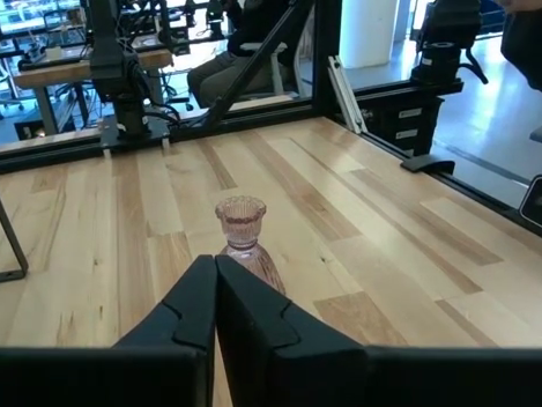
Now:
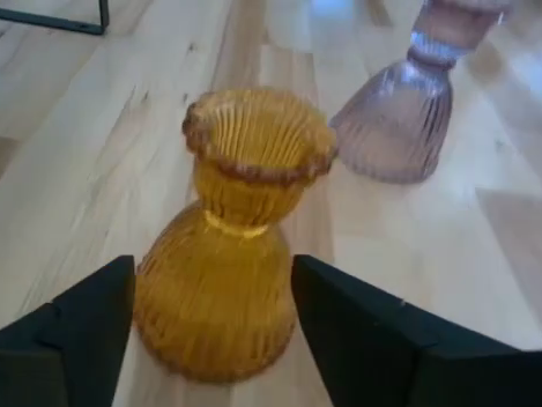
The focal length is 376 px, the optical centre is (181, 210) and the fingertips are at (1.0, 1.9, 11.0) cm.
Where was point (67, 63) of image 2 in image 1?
[5, 310]
